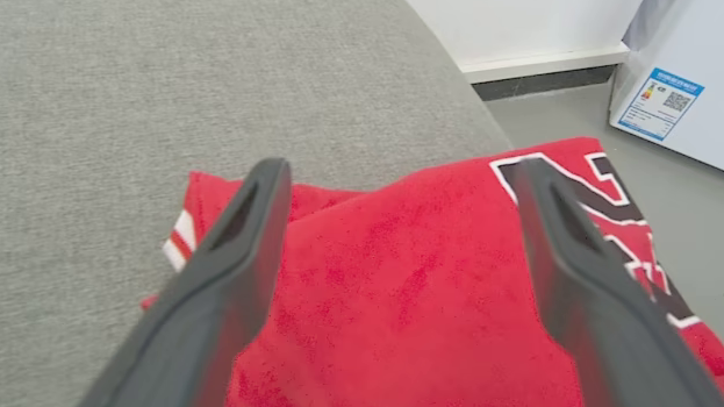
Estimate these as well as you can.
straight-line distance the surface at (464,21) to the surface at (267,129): 0.491 m
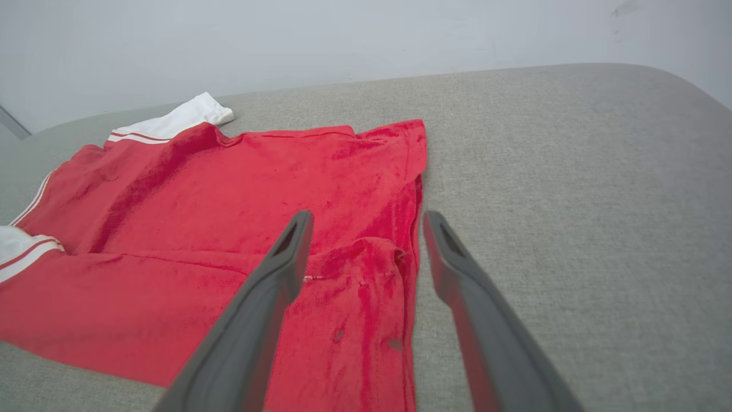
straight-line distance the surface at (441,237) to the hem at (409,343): 0.086 m
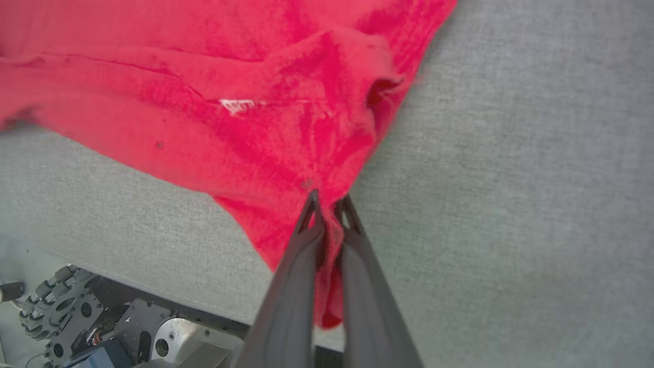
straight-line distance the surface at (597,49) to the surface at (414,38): 0.082 m
